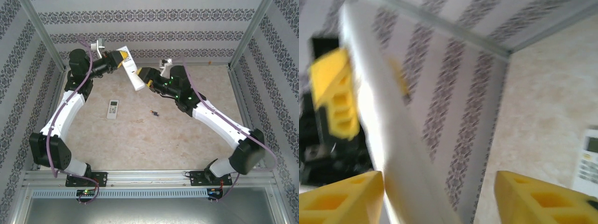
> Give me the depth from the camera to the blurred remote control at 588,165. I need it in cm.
35.8 cm.
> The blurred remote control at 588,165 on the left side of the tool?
No.
